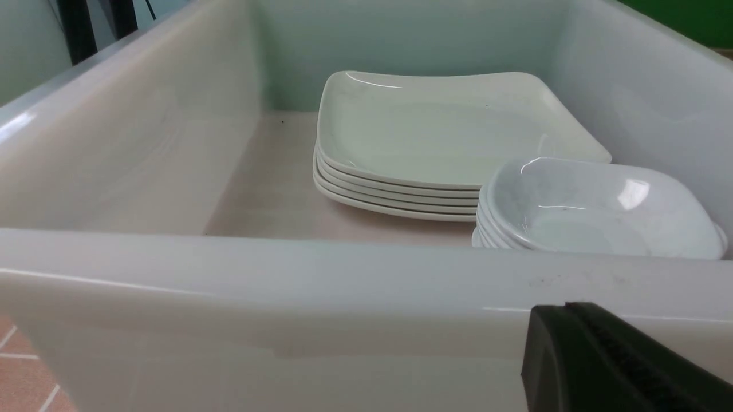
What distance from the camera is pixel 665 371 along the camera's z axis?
8.2 centimetres

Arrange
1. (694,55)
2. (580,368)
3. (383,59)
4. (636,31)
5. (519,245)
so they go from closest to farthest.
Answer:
(580,368)
(519,245)
(694,55)
(636,31)
(383,59)

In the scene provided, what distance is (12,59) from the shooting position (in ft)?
3.261

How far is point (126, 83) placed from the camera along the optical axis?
0.287 metres

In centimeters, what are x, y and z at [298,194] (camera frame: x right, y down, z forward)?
(-6.1, -1.5, 44.4)

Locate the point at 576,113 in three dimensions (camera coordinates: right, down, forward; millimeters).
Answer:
(208, -100, 521)

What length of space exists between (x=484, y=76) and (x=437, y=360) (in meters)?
0.460

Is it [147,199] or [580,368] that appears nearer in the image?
[580,368]

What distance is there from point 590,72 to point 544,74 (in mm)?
84

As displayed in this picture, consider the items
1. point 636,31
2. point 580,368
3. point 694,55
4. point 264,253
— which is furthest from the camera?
point 636,31

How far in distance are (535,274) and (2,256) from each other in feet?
0.471

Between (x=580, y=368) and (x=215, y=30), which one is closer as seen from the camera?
(x=580, y=368)

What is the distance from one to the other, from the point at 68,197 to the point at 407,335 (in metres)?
0.186

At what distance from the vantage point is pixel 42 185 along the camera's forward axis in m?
0.219

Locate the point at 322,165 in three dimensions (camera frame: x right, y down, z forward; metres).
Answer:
(-0.035, -0.036, 0.392)

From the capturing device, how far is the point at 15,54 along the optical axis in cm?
99.4

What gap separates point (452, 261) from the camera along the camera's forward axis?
0.142m

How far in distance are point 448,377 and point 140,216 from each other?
228mm

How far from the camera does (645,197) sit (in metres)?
0.323

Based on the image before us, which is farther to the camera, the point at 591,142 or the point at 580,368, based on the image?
the point at 591,142

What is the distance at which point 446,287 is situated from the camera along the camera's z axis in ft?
0.437

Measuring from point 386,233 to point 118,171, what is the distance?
194 millimetres

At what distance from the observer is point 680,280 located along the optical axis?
14.3 centimetres
